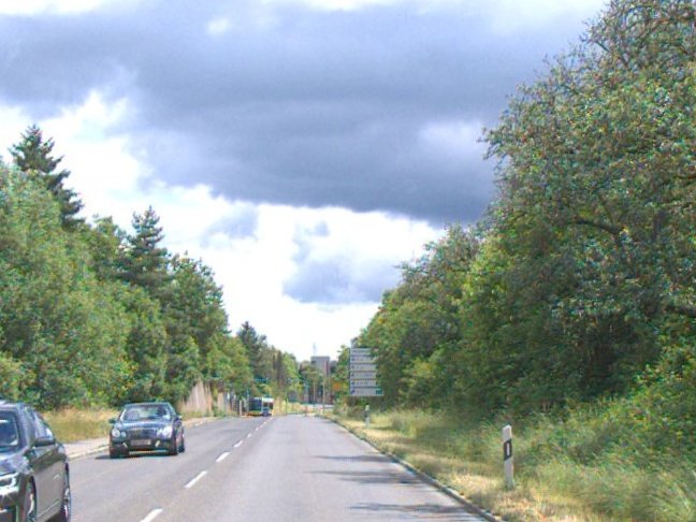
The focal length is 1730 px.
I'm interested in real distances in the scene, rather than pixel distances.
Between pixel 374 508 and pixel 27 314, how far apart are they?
46.3 meters

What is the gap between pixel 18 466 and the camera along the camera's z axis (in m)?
17.9

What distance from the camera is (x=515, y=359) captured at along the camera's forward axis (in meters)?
51.8

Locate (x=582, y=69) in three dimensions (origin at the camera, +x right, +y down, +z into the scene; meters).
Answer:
(4.92, -3.82, 36.83)

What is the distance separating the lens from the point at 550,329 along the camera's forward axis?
48.0 meters

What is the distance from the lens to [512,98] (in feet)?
120

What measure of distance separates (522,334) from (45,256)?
2714cm

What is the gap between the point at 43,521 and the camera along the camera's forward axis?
1820cm

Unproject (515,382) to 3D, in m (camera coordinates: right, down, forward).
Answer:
(4.99, 3.46, 51.62)

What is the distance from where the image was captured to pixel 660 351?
42209mm

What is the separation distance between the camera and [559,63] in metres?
37.3

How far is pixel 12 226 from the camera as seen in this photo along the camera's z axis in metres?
70.0

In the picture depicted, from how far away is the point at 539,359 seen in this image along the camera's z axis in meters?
48.5

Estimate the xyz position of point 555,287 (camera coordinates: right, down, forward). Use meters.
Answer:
(5.13, 0.62, 42.80)
